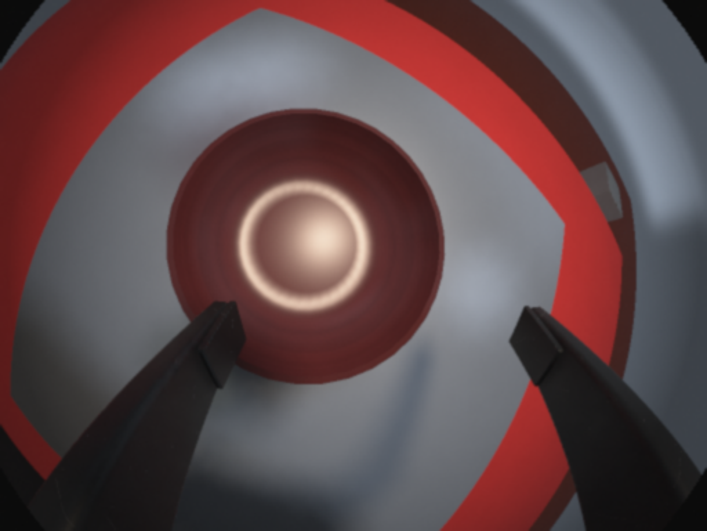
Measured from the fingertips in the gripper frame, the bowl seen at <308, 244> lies 3.1 cm left, 0.9 cm up and 4.6 cm forward.
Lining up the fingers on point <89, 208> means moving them 15.7 cm left and 4.2 cm up.
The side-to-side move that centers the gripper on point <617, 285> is 40.5 cm right.
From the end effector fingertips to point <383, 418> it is 7.4 cm.
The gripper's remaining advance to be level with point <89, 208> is 2.6 cm.
